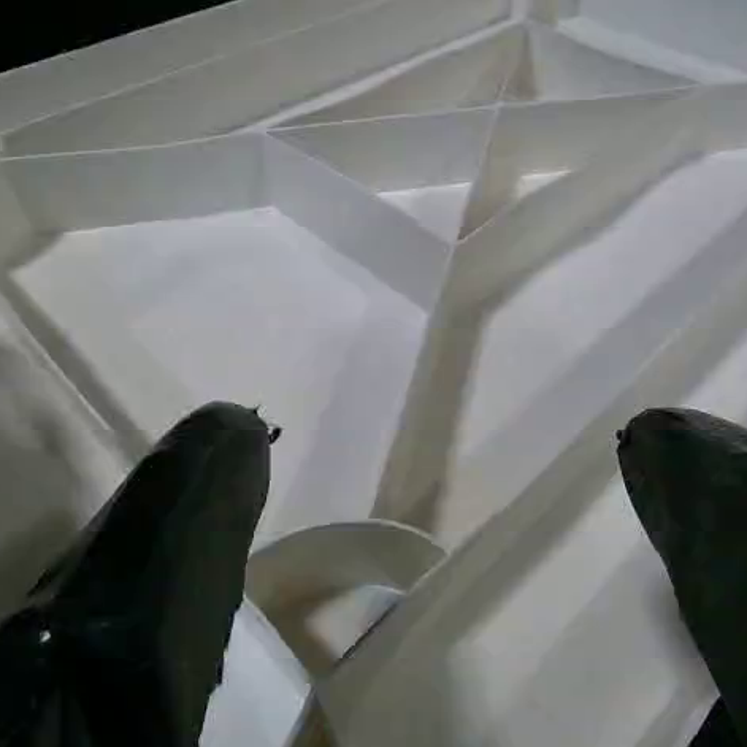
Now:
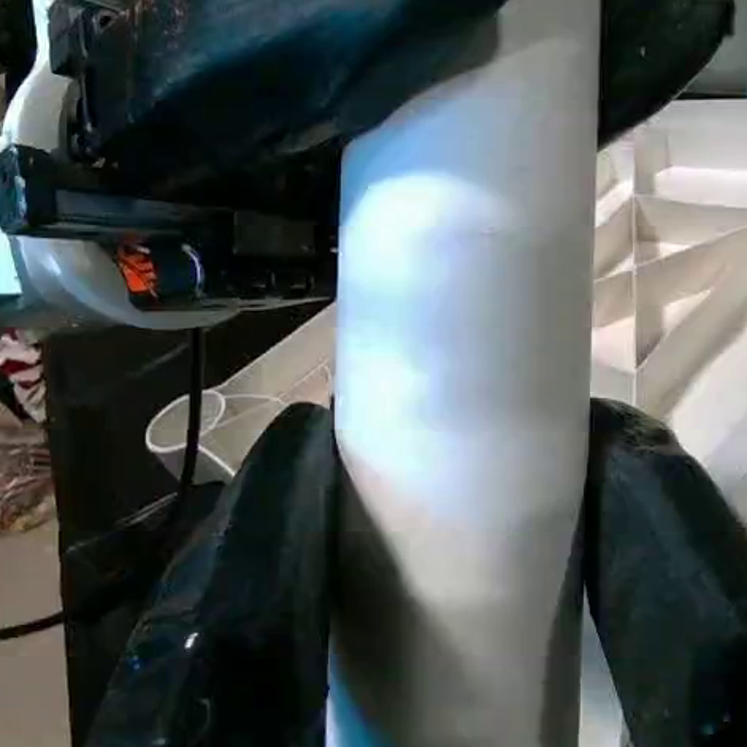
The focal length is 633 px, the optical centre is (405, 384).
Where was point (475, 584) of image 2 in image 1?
out of view
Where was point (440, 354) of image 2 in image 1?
out of view
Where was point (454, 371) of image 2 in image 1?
out of view
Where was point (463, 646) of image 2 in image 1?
out of view
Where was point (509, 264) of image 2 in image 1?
out of view
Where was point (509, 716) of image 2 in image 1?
out of view
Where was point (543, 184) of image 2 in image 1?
out of view
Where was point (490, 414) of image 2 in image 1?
out of view
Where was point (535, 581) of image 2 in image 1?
out of view
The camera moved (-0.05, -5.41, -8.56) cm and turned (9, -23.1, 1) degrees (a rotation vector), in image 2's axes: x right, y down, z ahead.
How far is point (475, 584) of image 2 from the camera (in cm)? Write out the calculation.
Same point in image 1: out of view, so can't triangulate
Estimated depth ~ 8.3 cm
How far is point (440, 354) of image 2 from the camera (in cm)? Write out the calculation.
Same point in image 1: out of view, so can't triangulate
Estimated depth ~ 8.5 cm
